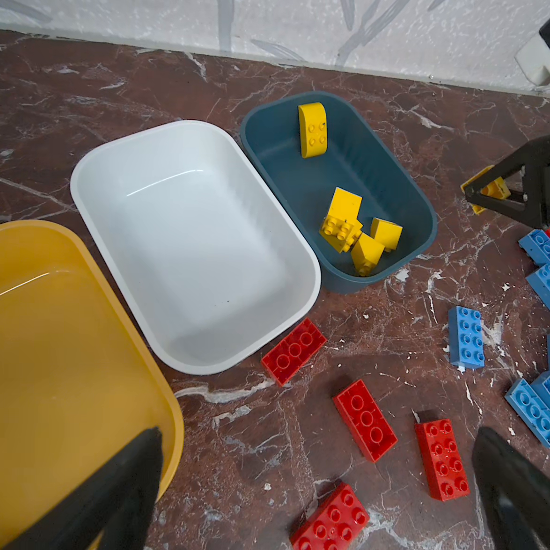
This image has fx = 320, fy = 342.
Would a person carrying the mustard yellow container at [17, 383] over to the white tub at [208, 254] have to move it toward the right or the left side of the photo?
right
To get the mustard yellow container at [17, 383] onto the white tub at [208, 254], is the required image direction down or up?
up
